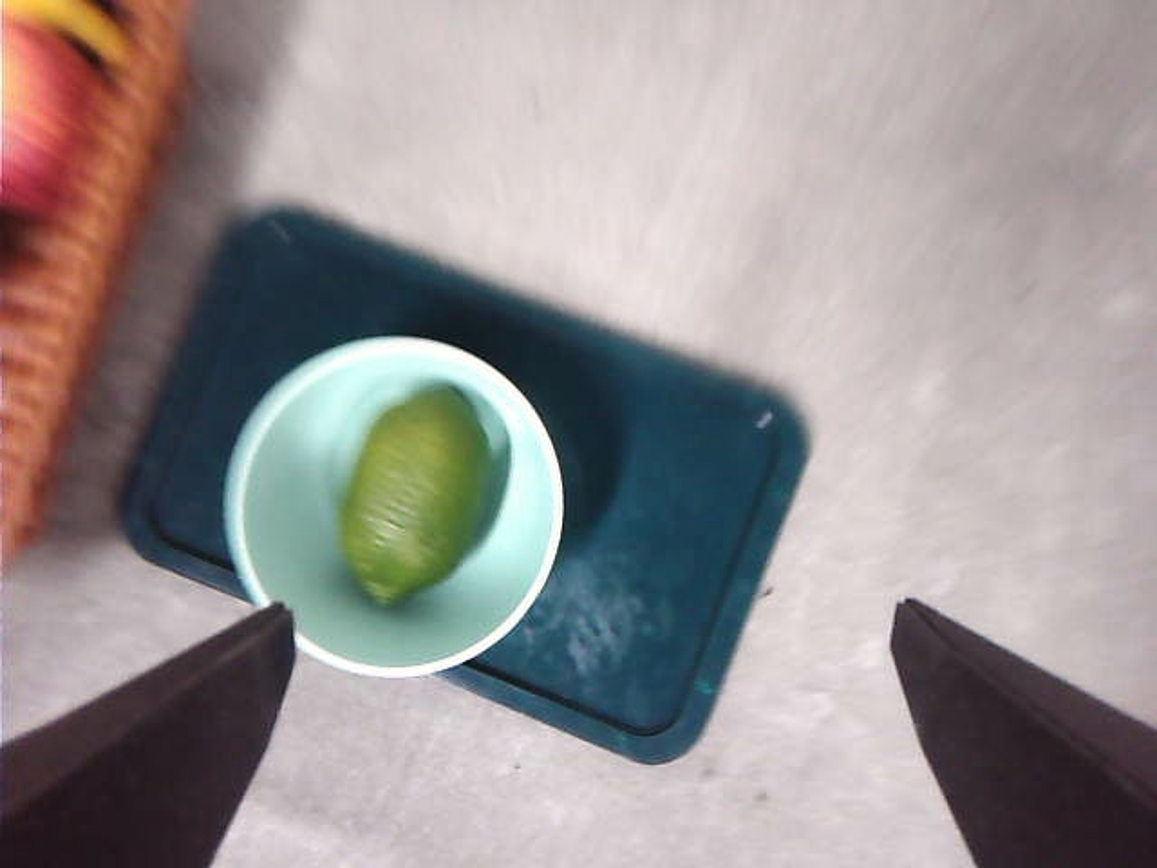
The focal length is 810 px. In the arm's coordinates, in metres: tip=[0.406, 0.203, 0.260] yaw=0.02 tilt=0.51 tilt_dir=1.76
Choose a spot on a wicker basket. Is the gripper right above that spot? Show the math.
Wicker basket: pixel (62, 263)
Spot straight below the gripper: (637, 571)
Gap right in the picture ≈ -0.205 m
Gap up in the picture ≈ 0.108 m
Picture right, in the arm's axes = (cos(yaw), sin(yaw)) = (cos(0.02), sin(0.02)) = (1.000, 0.020)
Picture up, in the arm's axes = (-sin(yaw), cos(yaw)) = (-0.020, 1.000)
Move = gap right × picture right + gap up × picture up = -0.205 × (1.000, 0.020) + 0.108 × (-0.020, 1.000) = (-0.207, 0.104) m
Target = tip + move = (0.406, 0.203) + (-0.207, 0.104) = (0.199, 0.307) m
Distance to move = √((-0.207)² + 0.104²) = 0.232 m
Lined up (within 0.02 m)? 0.232 ≥ 0.02, so no
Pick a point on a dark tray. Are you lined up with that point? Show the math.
Dark tray: pixel (680, 456)
Spot straight below the gripper: (637, 571)
Gap right in the picture ≈ 0.018 m
Gap up in the picture ≈ 0.048 m
Picture right, in the arm's axes = (cos(yaw), sin(yaw)) = (cos(0.02), sin(0.02)) = (1.000, 0.020)
Picture up, in the arm's axes = (-sin(yaw), cos(yaw)) = (-0.020, 1.000)
Move = gap right × picture right + gap up × picture up = 0.018 × (1.000, 0.020) + 0.048 × (-0.020, 1.000) = (0.017, 0.048) m
Target = tip + move = (0.406, 0.203) + (0.017, 0.048) = (0.423, 0.251) m
Distance to move = √(0.017² + 0.048²) = 0.051 m
Lined up (within 0.02 m)? 0.051 ≥ 0.02, so no
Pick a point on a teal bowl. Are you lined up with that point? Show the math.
Teal bowl: pixel (299, 443)
Spot straight below the gripper: (637, 571)
Gap right in the picture ≈ -0.124 m
Gap up in the picture ≈ 0.046 m
Picture right, in the arm's axes = (cos(yaw), sin(yaw)) = (cos(0.02), sin(0.02)) = (1.000, 0.020)
Picture up, in the arm's axes = (-sin(yaw), cos(yaw)) = (-0.020, 1.000)
Move = gap right × picture right + gap up × picture up = -0.124 × (1.000, 0.020) + 0.046 × (-0.020, 1.000) = (-0.125, 0.044) m
Target = tip + move = (0.406, 0.203) + (-0.125, 0.044) = (0.281, 0.247) m
Distance to move = √((-0.125)² + 0.044²) = 0.133 m
Lined up (within 0.02 m)? 0.133 ≥ 0.02, so no
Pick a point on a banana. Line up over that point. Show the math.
Banana: pixel (91, 26)
Spot straight below the gripper: (637, 571)
Gap right in the picture ≈ -0.210 m
Gap up in the picture ≈ 0.206 m
Picture right, in the arm's axes = (cos(yaw), sin(yaw)) = (cos(0.02), sin(0.02)) = (1.000, 0.020)
Picture up, in the arm's axes = (-sin(yaw), cos(yaw)) = (-0.020, 1.000)
Move = gap right × picture right + gap up × picture up = -0.210 × (1.000, 0.020) + 0.206 × (-0.020, 1.000) = (-0.214, 0.202) m
Target = tip + move = (0.406, 0.203) + (-0.214, 0.202) = (0.192, 0.405) m
Distance to move = √((-0.214)² + 0.202²) = 0.294 m
Lined up already (within 0.02 m)? 0.294 ≥ 0.02, so no
